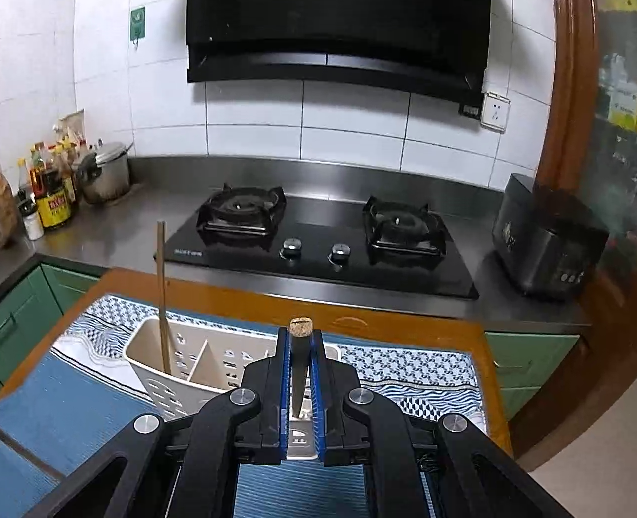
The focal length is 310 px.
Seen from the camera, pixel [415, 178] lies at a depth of 94 centimeters.
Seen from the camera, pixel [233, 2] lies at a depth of 62 centimeters.
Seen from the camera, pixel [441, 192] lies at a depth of 95 centimeters.
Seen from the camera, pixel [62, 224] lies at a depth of 75 centimeters.
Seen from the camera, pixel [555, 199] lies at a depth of 58 centimeters.
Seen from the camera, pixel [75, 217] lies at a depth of 79 centimeters.
